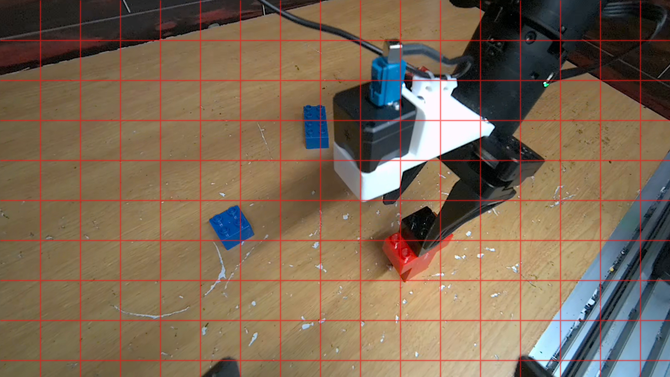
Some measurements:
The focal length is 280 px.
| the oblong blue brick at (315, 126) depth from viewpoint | 39.0 centimeters |
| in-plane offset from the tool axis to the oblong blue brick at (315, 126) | 7.3 centimeters left / 0.8 centimeters up |
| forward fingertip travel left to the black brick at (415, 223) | 15.6 centimeters |
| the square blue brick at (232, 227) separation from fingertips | 25.0 centimeters |
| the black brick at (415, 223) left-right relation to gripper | Right |
